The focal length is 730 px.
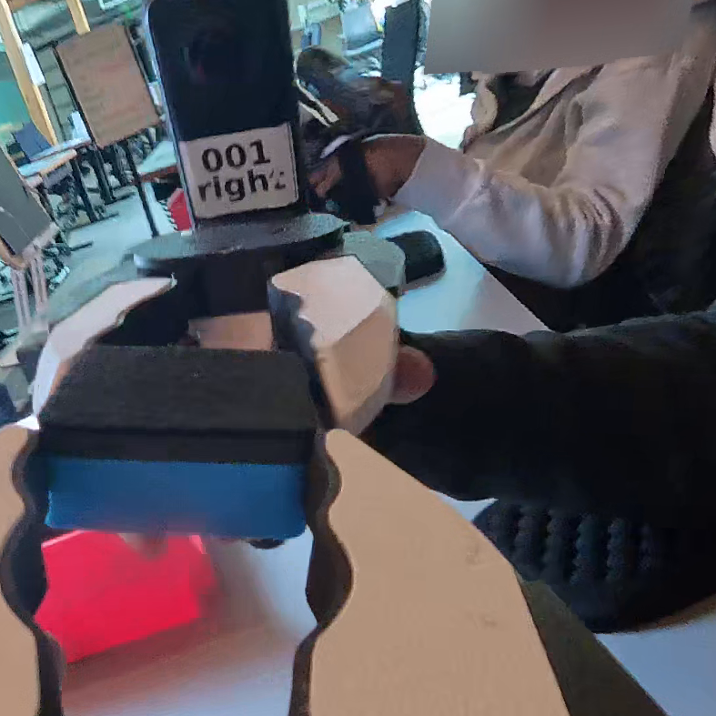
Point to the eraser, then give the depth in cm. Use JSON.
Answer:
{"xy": [171, 457], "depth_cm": 12.0}

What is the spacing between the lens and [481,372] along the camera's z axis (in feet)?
1.187

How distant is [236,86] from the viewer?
10.16 inches

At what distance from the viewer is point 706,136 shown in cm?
104.9

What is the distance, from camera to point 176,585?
1.462 ft

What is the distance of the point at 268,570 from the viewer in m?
0.502

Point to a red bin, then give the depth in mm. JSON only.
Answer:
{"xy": [128, 589], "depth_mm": 432}

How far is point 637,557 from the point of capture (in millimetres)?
429

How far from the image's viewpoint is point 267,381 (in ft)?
0.462
